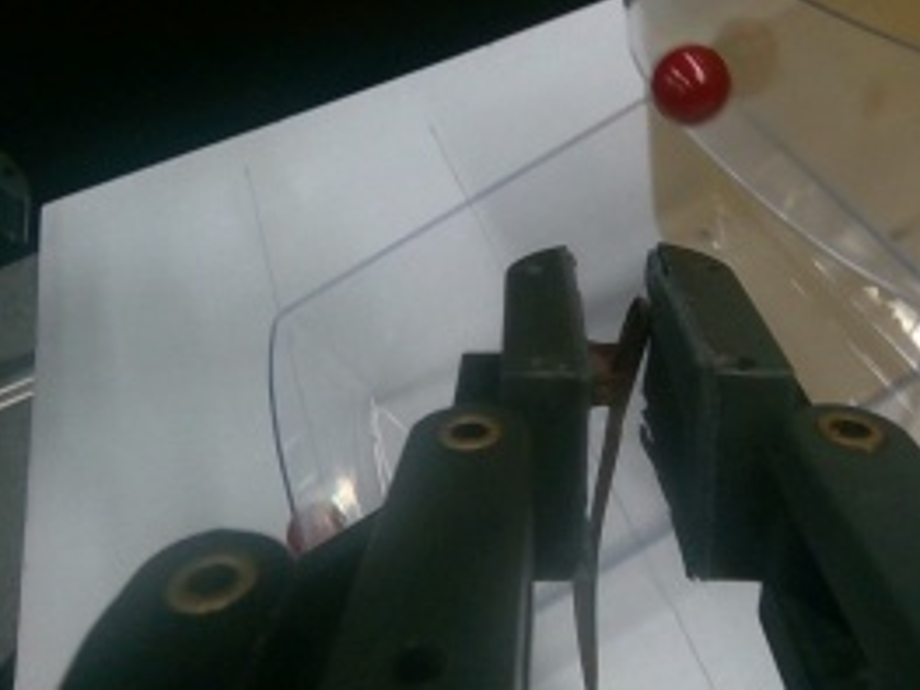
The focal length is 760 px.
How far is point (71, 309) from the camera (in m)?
0.34
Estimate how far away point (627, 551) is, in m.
0.23
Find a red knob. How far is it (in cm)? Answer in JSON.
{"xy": [690, 78], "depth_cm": 15.9}
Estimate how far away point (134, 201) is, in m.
0.38
